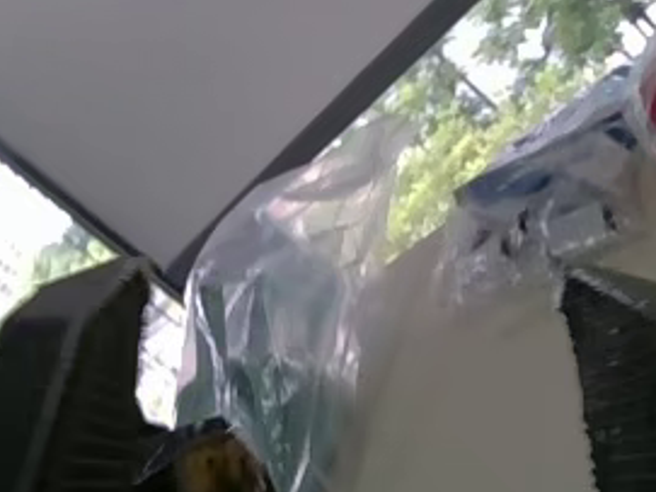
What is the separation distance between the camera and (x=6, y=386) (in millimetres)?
72

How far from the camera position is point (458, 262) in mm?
559

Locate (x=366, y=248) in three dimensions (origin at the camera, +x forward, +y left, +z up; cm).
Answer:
(63.9, -2.5, -0.1)

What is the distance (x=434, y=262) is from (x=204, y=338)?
0.162 meters

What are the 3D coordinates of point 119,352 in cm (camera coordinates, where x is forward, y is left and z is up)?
(9.0, 2.0, -1.0)

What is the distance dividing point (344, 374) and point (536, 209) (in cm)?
15.9

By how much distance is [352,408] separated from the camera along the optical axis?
59.0 cm

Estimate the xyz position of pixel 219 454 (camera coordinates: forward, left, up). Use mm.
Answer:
(130, 15, -28)

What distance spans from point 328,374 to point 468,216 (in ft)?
0.424

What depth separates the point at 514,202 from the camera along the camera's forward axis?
53.8cm

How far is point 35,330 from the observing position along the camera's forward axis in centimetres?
7.8

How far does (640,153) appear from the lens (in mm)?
503

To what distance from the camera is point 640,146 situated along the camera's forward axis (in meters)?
0.498

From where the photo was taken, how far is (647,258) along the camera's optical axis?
18.48 inches

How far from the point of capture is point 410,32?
856mm
